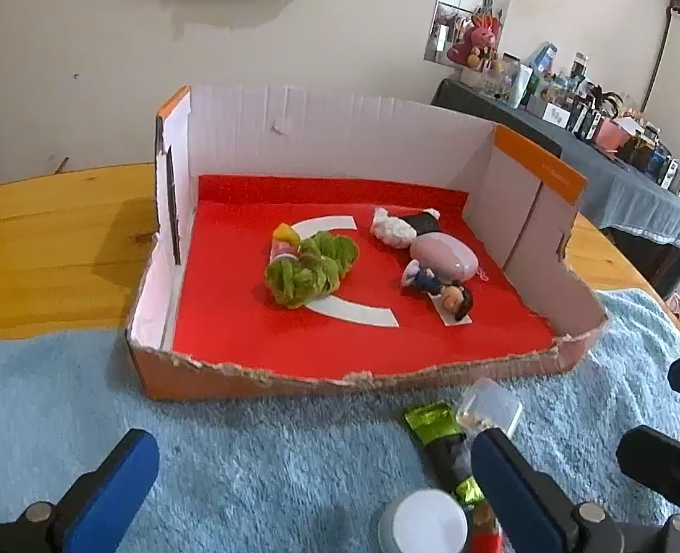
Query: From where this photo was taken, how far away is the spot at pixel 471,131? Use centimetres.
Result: Approximately 32 centimetres.
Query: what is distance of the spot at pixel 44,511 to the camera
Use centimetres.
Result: Approximately 5 centimetres.
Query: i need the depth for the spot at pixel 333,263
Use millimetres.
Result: Approximately 238 millimetres.
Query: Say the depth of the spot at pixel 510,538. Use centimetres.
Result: Approximately 7 centimetres.
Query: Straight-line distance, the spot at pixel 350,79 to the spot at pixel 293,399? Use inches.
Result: Approximately 51 inches.
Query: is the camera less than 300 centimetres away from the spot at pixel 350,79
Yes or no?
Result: Yes.
